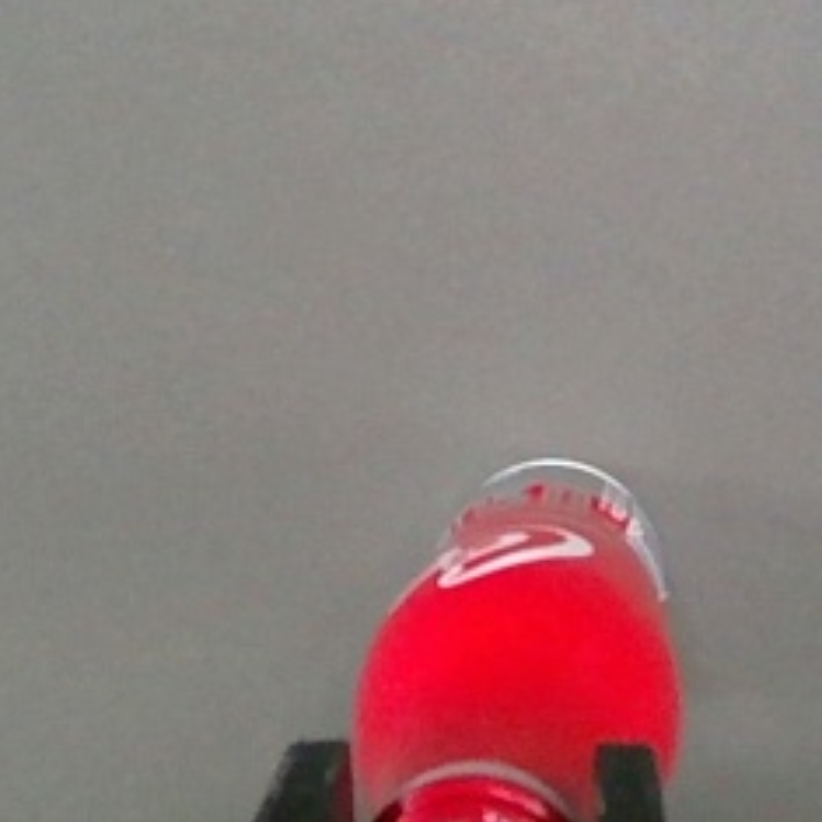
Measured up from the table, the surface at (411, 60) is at 0.0 inches.
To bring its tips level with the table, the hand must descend 6.6 inches.
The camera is 12.5 inches above the table.
